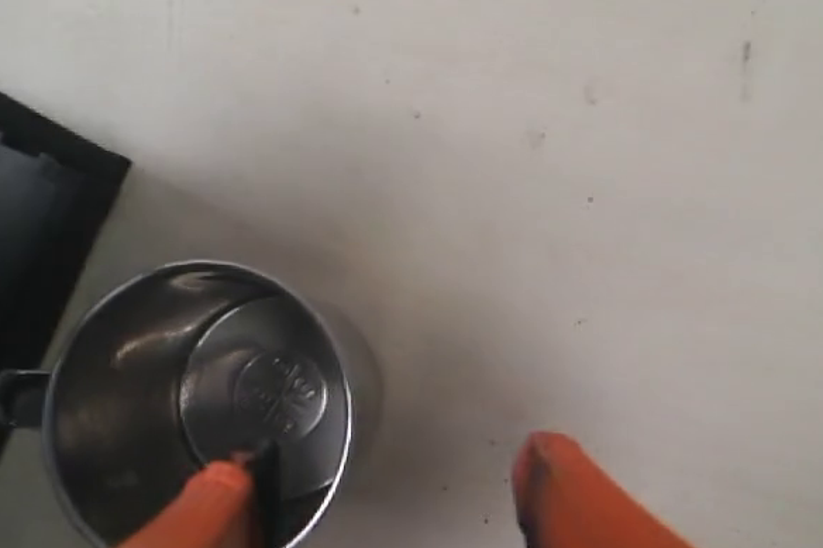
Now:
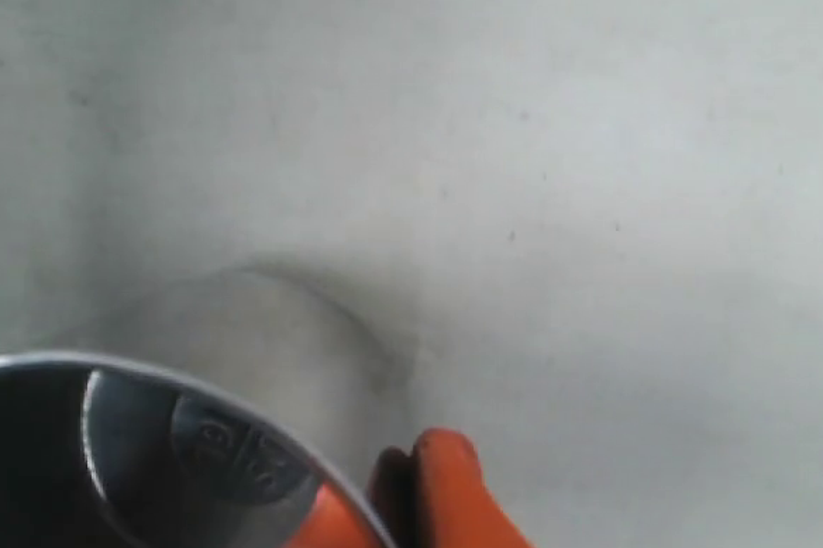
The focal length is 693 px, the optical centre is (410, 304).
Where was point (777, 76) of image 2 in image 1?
[629, 430]
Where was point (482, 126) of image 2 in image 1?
[466, 445]
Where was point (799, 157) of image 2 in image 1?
[648, 476]
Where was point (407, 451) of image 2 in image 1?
on the gripper
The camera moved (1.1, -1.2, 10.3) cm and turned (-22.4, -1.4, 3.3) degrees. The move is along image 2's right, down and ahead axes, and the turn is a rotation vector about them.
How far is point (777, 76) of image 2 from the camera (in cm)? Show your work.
Match in image 1: (629, 430)
Lens distortion: small
Corrected for the turn = (629, 430) rotated by (22.4, 1.4, -3.3) degrees = (649, 142)
Shift in x = 649 − 777 = -128 px
Pixels from centre = 649 − 410 = 239 px
Depth = (focal length × move right − pixels from centre × move ahead) / shift = (693 × 1.1 − 239 × 10.3) / (-128) = (762.3 − 2461.7) / (-128) = -1699.4 / (-128) = 13.3 cm
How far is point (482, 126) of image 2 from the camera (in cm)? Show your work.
Match in image 1: (466, 445)
Lens distortion: small
Corrected for the turn = (466, 445) rotated by (22.4, 1.4, -3.3) degrees = (483, 167)
Shift in y = 167 − 126 = 41 px
Pixels from centre = 167 − 304 = -137 px
Depth = (focal length × move down − pixels from centre × move ahead) / shift = (693 × (-1.2) − (-137) × 10.3) / 41 = (-831.6 − (-1411.1)) / 41 = 579.5 / 41 = 14.1 cm
